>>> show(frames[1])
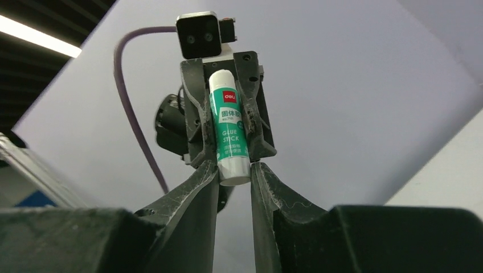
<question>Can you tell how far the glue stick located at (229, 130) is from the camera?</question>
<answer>The depth is 145 mm.</answer>
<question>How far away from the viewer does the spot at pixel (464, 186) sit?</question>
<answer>Maybe 533 mm.</answer>
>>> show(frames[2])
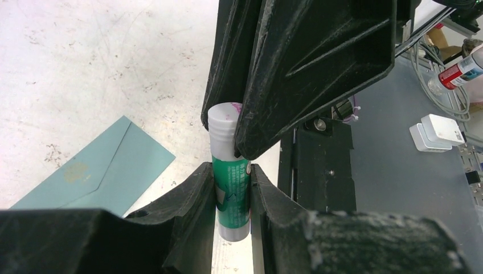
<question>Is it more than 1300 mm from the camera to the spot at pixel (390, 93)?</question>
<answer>No</answer>
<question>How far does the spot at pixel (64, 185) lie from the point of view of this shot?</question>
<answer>It's roughly 335 mm from the lens.</answer>
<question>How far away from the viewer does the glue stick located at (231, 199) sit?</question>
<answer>Its depth is about 128 mm.</answer>
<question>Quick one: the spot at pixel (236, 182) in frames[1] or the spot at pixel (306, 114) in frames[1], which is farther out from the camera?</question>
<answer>The spot at pixel (306, 114) in frames[1] is deeper.</answer>
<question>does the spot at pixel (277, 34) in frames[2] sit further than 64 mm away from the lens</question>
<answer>Yes</answer>
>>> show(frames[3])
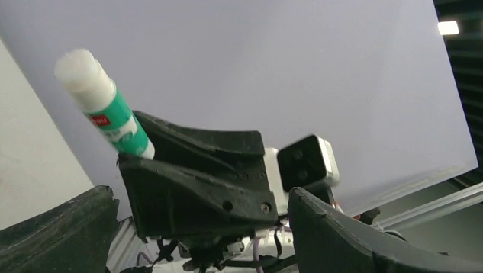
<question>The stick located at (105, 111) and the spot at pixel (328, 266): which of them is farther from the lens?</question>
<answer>The stick located at (105, 111), it's more distant.</answer>
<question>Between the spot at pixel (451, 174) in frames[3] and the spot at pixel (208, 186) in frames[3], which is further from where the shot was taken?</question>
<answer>I'd go with the spot at pixel (451, 174) in frames[3].</answer>
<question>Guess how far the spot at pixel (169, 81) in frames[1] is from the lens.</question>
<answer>Close to 684 mm.</answer>
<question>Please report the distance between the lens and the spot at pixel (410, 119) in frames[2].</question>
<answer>Its depth is about 668 mm.</answer>
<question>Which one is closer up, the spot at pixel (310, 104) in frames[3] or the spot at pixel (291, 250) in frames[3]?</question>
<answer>The spot at pixel (291, 250) in frames[3] is closer to the camera.</answer>
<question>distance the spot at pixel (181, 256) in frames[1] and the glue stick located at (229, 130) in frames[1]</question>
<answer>roughly 91 mm</answer>
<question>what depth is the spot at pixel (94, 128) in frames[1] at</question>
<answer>Depth: 703 mm.</answer>
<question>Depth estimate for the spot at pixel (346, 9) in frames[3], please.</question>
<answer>Looks like 818 mm.</answer>
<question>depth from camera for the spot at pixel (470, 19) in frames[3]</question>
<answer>Looks like 2790 mm.</answer>
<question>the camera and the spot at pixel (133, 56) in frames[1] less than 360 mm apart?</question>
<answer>No</answer>
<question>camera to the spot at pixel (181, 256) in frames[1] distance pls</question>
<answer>60 mm or so.</answer>
